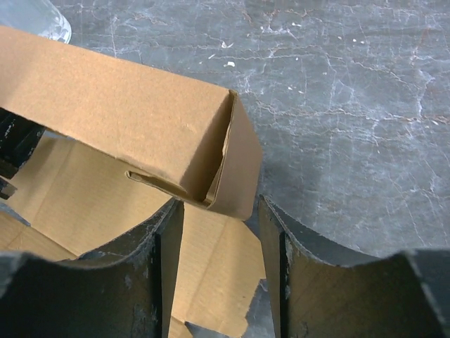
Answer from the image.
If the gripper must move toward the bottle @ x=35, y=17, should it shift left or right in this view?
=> left
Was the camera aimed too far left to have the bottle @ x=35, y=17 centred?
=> no
